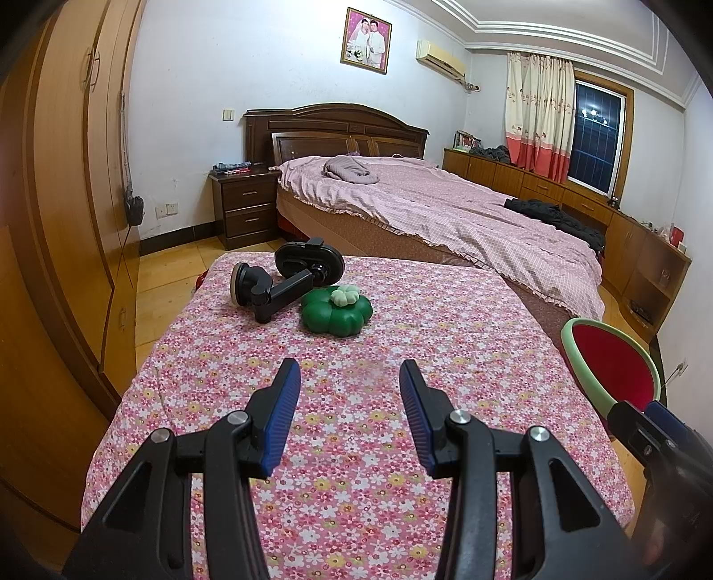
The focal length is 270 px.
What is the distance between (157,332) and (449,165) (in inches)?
141.40

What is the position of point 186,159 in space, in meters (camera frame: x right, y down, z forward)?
(-1.199, -0.968, 1.521)

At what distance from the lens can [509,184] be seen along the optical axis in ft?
8.612

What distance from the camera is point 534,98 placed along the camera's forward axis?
2084 millimetres

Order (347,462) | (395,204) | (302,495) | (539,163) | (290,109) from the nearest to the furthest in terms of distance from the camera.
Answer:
(302,495) → (347,462) → (395,204) → (290,109) → (539,163)

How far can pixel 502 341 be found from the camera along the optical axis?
345 millimetres

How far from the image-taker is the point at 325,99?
192.7 cm

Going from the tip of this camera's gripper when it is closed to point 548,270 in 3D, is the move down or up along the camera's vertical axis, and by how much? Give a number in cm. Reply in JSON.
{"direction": "up", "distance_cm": 11.5}

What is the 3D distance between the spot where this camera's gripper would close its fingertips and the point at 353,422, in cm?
13.6

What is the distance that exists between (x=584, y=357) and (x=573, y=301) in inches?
12.15

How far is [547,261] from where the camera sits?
783 mm

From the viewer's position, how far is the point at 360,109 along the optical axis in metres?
2.122

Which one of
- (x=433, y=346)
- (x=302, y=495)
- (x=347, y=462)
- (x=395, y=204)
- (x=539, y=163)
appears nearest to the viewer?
(x=302, y=495)

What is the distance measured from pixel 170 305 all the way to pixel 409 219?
4.057 ft

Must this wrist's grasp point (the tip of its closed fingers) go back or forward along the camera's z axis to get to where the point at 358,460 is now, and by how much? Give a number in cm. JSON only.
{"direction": "forward", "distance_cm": 7.3}

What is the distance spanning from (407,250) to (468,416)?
1002mm

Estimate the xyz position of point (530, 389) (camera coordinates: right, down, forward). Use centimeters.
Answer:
(21.8, 11.6, 27.3)

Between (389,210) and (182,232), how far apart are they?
1.582 meters

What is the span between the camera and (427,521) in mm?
154

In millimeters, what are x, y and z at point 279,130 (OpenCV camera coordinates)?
(-580, -1290, 1824)

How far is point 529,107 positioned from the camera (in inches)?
86.63

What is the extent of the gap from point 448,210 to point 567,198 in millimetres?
2132

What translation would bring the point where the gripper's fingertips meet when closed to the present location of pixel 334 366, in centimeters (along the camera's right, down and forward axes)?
(-2.0, 4.3, 16.4)

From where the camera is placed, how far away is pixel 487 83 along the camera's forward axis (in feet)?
8.379

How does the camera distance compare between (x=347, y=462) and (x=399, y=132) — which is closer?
(x=347, y=462)

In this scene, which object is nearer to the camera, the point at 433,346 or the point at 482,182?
the point at 433,346

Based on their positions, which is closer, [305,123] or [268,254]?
[268,254]
